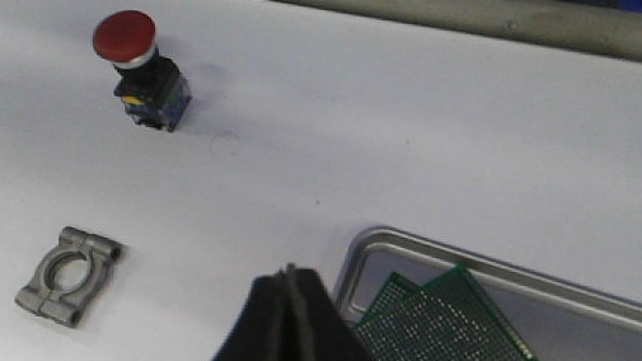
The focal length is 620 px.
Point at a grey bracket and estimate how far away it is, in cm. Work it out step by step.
Pixel: (41, 298)
Endpoints: (42, 316), (95, 236)
Apparent size = sqrt((95 - 42)^2 + (316 - 236)^2) = 96 px
True size: about 5.2 cm
Depth = focal length * true size / apparent size = 620 * 5.2 / 96 = 33.6 cm
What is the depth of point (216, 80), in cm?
43.9
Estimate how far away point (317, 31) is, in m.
0.45
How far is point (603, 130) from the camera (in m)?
0.37
